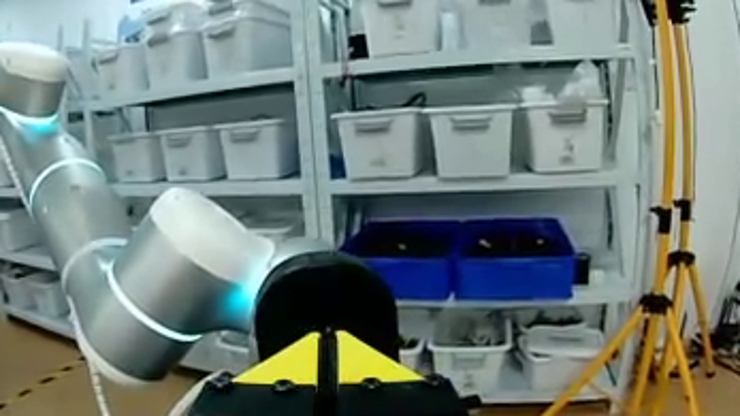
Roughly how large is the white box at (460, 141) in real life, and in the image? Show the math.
Physical size ~ 24.8 cm
Edges: (433, 141), (510, 141)
Size in pixels = 510 - 433 = 77 px
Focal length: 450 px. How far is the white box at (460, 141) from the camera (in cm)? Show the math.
Depth = focal length * physical size / size in pixels = 450 * 24.8 / 77 = 144.9 cm
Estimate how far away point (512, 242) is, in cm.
166.1
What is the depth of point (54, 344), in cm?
223.7
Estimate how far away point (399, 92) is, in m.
1.921
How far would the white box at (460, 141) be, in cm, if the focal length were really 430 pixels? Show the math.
Depth = focal length * physical size / size in pixels = 430 * 24.8 / 77 = 138.5 cm
